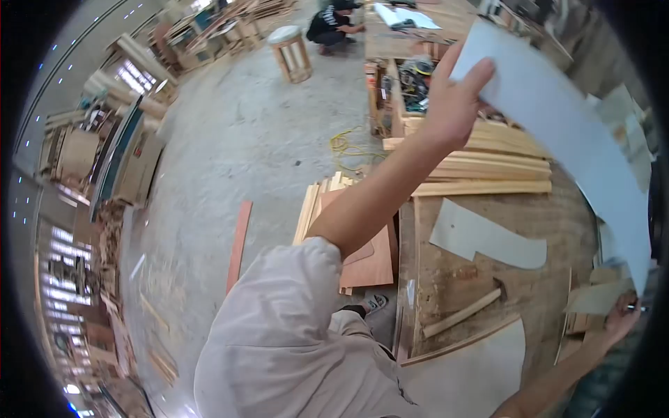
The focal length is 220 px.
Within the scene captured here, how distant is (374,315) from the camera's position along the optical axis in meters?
1.220

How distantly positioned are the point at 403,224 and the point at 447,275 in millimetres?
507

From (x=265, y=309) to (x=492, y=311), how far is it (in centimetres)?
74.6

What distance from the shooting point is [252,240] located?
150.2cm

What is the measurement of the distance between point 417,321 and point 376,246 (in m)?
0.597

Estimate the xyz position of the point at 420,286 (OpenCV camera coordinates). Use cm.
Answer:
(26.6, 24.4, 62.2)

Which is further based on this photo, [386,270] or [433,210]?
[386,270]

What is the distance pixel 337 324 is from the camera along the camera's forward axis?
1.694ft

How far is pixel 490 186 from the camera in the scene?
0.598 m

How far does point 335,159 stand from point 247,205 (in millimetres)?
759

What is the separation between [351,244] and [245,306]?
6.83 inches

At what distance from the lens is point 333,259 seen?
28.1 centimetres

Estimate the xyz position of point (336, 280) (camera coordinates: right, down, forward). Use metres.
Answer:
(-0.002, 0.090, 0.265)

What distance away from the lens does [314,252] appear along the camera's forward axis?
10.91 inches

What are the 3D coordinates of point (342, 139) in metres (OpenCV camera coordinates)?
(0.035, -0.543, 1.586)

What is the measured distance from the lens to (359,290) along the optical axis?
1.252 metres

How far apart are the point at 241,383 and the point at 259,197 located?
157.8 cm

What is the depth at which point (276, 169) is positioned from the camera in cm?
161.2

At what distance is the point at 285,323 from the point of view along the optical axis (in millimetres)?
179
